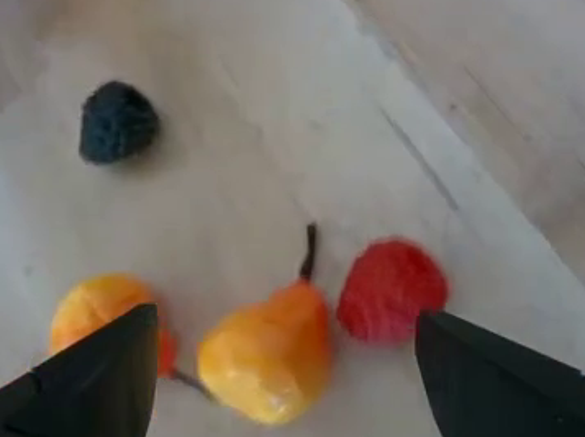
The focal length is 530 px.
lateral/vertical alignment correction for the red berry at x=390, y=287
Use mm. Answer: Right 24 millimetres; up 4 millimetres
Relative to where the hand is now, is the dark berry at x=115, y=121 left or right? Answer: Left
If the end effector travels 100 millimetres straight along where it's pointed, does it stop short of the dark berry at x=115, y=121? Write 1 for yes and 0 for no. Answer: 0
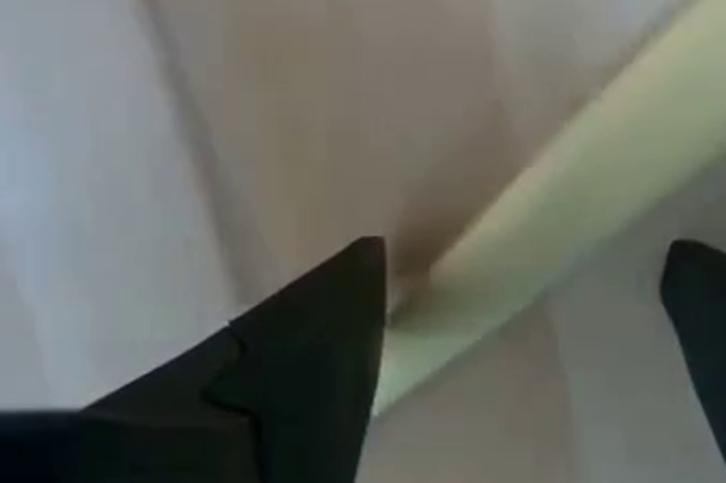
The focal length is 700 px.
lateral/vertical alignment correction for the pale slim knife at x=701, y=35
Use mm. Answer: Right 21 millimetres; up 37 millimetres
